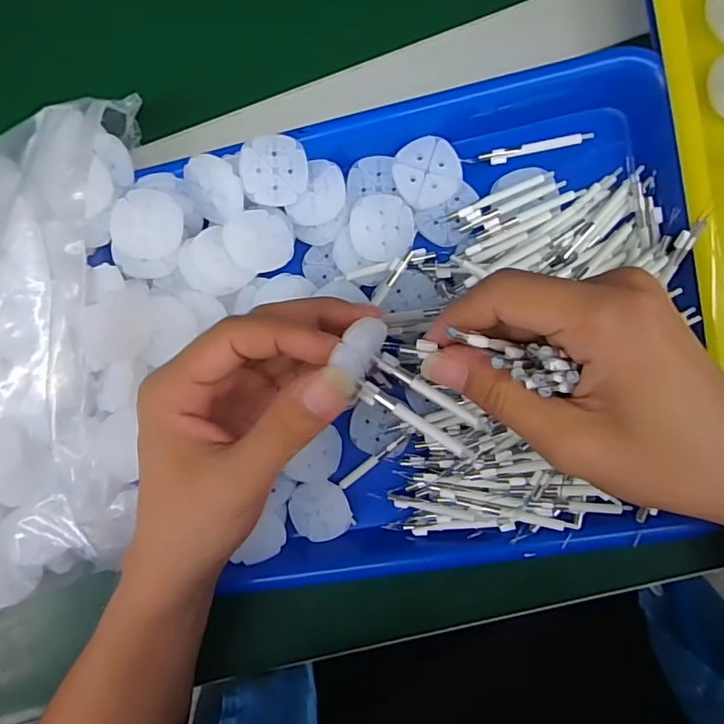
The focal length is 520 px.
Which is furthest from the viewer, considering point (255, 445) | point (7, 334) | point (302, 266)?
point (302, 266)

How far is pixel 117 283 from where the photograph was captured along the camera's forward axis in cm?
26.0

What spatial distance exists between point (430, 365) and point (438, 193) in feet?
0.410

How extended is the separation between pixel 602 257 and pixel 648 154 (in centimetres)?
5.7

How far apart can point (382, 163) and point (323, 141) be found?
3.7 cm

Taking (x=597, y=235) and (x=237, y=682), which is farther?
(x=237, y=682)

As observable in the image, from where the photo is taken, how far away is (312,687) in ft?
1.049

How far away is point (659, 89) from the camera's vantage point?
255 mm

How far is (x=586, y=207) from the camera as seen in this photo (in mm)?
276

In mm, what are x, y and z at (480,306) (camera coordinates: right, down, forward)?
(42, -20, 185)

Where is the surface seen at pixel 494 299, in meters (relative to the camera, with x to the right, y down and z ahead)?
(0.047, -0.022, 0.182)

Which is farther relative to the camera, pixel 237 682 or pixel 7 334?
pixel 237 682

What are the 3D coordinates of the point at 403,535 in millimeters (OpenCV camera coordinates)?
(24, 100, 299)

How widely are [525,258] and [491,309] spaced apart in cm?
10.2

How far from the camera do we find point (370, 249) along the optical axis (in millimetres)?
285

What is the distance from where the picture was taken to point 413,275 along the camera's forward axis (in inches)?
11.33

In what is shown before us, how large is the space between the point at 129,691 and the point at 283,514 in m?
0.113

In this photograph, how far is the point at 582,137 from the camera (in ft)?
0.919

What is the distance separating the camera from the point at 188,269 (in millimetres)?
274

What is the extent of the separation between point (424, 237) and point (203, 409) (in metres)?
0.159

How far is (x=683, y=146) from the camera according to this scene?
0.252 metres

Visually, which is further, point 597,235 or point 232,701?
point 232,701

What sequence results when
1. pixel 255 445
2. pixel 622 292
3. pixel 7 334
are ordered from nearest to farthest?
pixel 622 292
pixel 255 445
pixel 7 334
